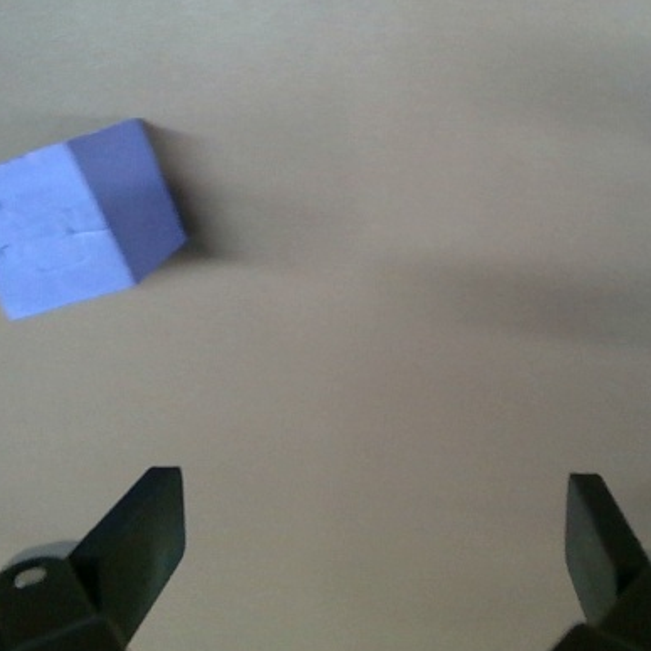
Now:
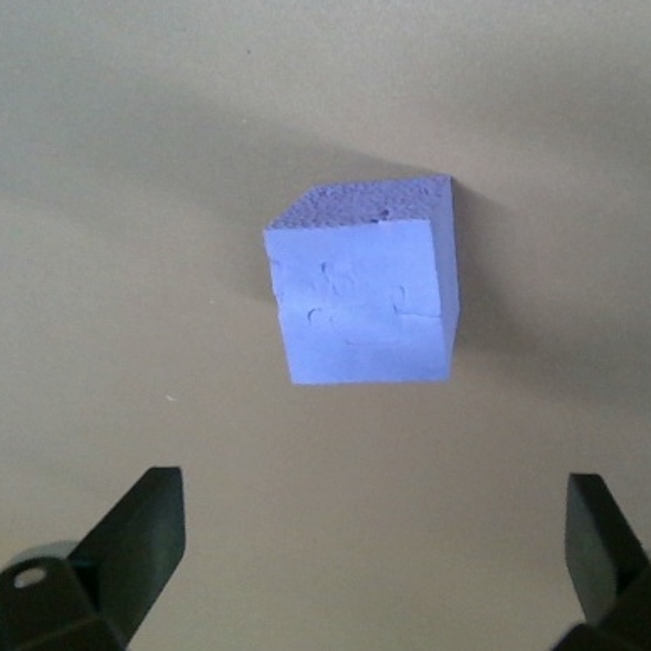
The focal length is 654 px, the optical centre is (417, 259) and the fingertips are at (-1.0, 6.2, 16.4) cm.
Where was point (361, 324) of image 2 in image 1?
[46, 251]
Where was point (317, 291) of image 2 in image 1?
[0, 229]
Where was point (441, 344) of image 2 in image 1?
[118, 252]
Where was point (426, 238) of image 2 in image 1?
[67, 158]
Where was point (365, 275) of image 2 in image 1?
[33, 204]
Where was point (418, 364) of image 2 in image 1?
[106, 277]
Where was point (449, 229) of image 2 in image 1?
[143, 161]
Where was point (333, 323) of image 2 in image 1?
[24, 255]
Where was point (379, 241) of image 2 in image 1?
[32, 171]
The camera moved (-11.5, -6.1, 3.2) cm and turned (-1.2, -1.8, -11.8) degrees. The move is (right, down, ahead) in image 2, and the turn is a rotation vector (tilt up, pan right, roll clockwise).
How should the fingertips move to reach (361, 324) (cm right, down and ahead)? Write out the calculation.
Match in image 1: (46, 251)
Lens distortion: small
Corrected for the turn = (46, 251) rotated by (1.2, 1.8, 11.8) degrees = (83, 165)
Parallax in x = 83 - 361 = -278 px
Pixels from centre = 83 - 417 = -334 px
Depth = (focal length * move right - pixels from centre * move ahead) / parallax = (654 * (-11.5) - (-334) * 3.2) / (-278) = (-7521 - (-1068.8)) / (-278) = -6452.2 / (-278) = 23.2 cm
Right of the camera = (x - centre x) * depth / focal length = (361 - 417) * 23.2 / 654 = -2.0 cm
Down from the camera = (y - centre y) * depth / focal length = (324 - 259) * 23.2 / 654 = 2.3 cm
From the fingertips = (right, down, depth) - fingertips = (-2.0, 2.3, 23.2) - (-1.0, 6.2, 16.4) = (-1.0, -3.9, 6.8) cm
Between the fingers? no
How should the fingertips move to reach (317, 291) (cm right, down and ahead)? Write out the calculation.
Match in image 1: (0, 229)
Lens distortion: small
Corrected for the turn = (0, 229) rotated by (1.2, 1.8, 11.8) degrees = (43, 135)
Parallax in x = 43 - 317 = -274 px
Pixels from centre = 43 - 417 = -374 px
Depth = (focal length * move right - pixels from centre * move ahead) / parallax = (654 * (-11.5) - (-374) * 3.2) / (-274) = (-7521 - (-1196.8)) / (-274) = -6324.2 / (-274) = 23.1 cm
Right of the camera = (x - centre x) * depth / focal length = (317 - 417) * 23.1 / 654 = -3.5 cm
Down from the camera = (y - centre y) * depth / focal length = (291 - 259) * 23.1 / 654 = 1.1 cm
From the fingertips = (right, down, depth) - fingertips = (-3.5, 1.1, 23.1) - (-1.0, 6.2, 16.4) = (-2.5, -5.1, 6.7) cm
Between the fingers? no
